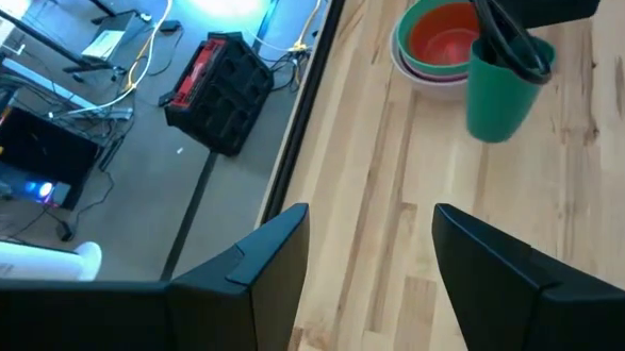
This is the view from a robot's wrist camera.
Input: how far do I still have to push forward to be even with the white bowl at (448, 90)
Answer in a sentence.
Output: In the gripper's forward direction, the gap from the tips to the white bowl at (448, 90) measures 38.6cm.
Input: Please say if the white bowl at (448, 90) is on the left or right of the tool. Answer in a sentence.
Output: Measured against the claw, the white bowl at (448, 90) lies right.
